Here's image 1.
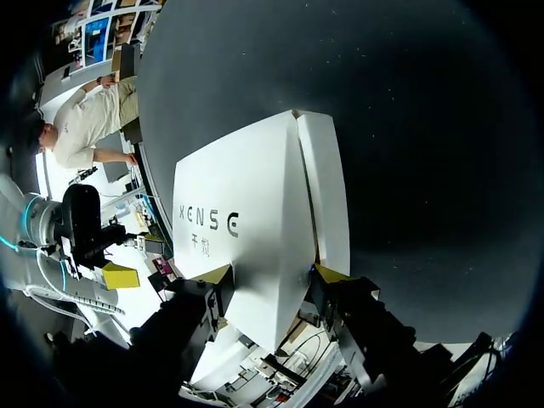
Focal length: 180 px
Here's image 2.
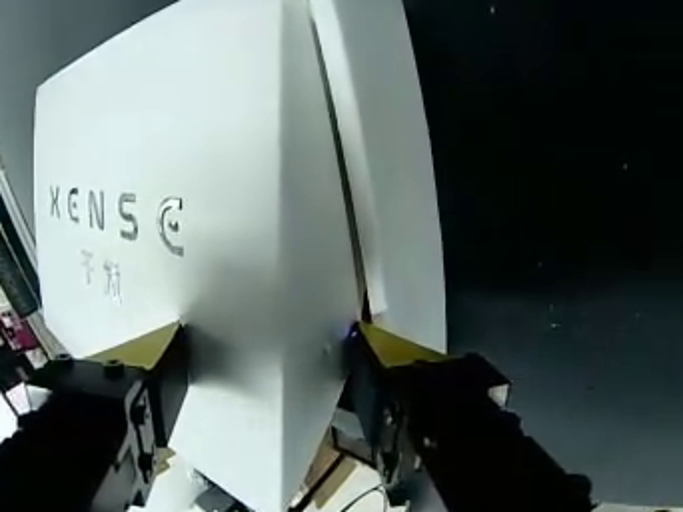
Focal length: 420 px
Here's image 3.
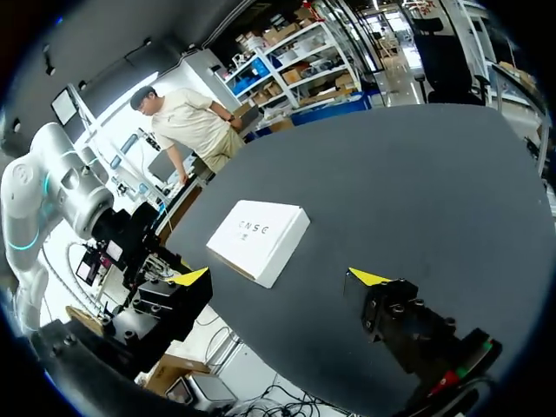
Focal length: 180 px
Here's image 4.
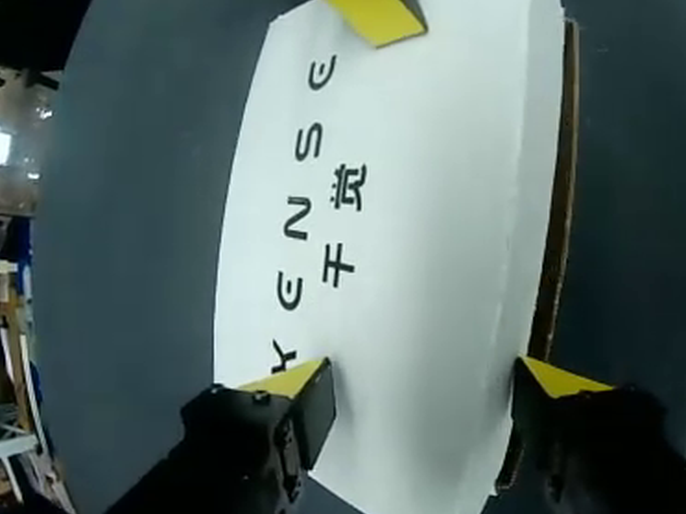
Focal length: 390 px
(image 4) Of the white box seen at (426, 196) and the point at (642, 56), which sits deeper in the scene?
the point at (642, 56)

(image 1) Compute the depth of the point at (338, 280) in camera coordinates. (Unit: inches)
approx. 3 inches

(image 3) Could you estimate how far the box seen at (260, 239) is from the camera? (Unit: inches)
approx. 12 inches

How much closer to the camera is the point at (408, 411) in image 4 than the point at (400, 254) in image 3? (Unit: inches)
3 inches

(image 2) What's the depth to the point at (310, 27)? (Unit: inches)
approx. 3 inches

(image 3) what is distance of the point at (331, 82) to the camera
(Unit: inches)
approx. 95 inches

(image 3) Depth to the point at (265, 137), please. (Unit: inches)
approx. 33 inches

